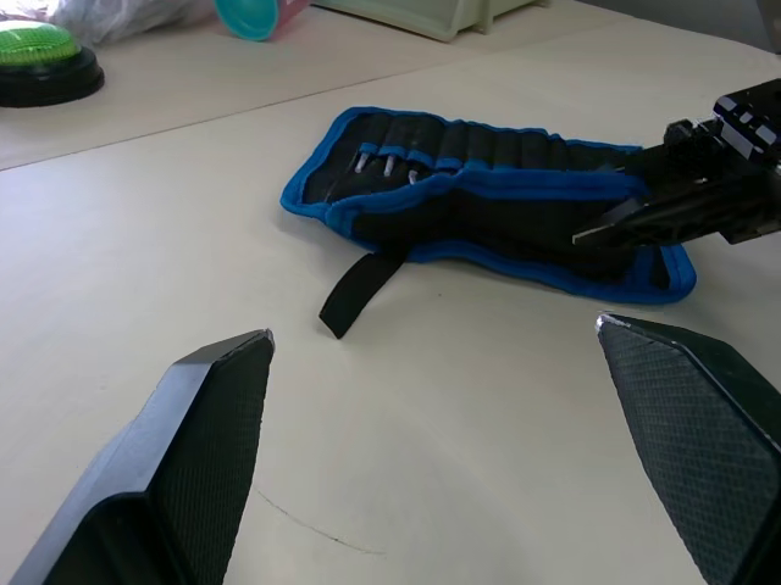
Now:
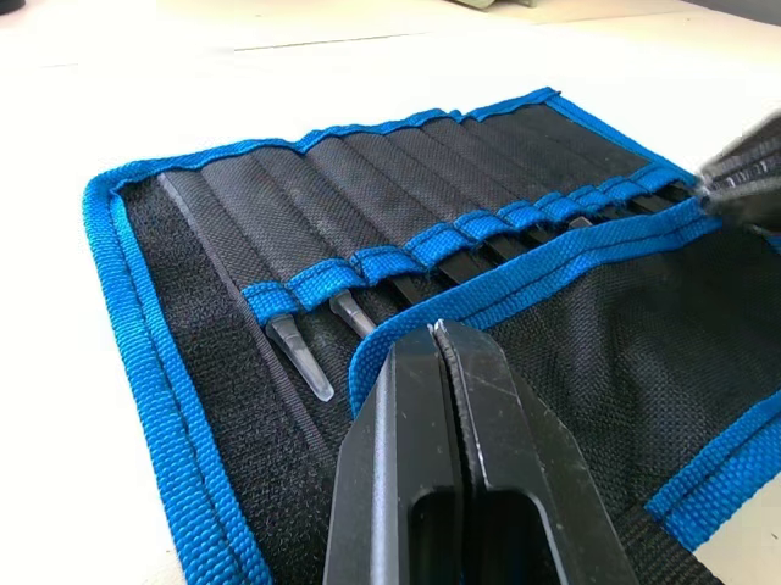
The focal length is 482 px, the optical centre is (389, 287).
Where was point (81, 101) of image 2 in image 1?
[186, 152]
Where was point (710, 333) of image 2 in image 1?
[599, 263]
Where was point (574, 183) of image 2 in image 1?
hidden
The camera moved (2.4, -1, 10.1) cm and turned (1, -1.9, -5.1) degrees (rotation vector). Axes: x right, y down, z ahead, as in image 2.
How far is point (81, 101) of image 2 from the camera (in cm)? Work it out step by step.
In image 1: (186, 152)
Lens distortion: small
Without the rotation = (186, 152) rotated by (-1, 1.9, 5.1) degrees = (218, 146)
Disparity in x = 218 - 81 = 137 px
Pixels from centre = 218 - 389 = -171 px
Depth = (focal length * move right - pixels from centre * move ahead) / disparity = (482 * 2.4 - (-171) * 10.1) / 137 = (1156.8 - (-1727.1)) / 137 = 2883.9 / 137 = 21.1 cm
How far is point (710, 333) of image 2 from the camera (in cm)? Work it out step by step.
In image 1: (599, 263)
Lens distortion: small
Without the rotation = (599, 263) rotated by (-1, 1.9, 5.1) degrees = (619, 291)
Disparity in x = 619 - 710 = -91 px
Pixels from centre = 619 - 389 = 230 px
Depth = (focal length * move right - pixels from centre * move ahead) / disparity = (482 * 2.4 - 230 * 10.1) / (-91) = (1156.8 - 2323) / (-91) = -1166.2 / (-91) = 12.8 cm
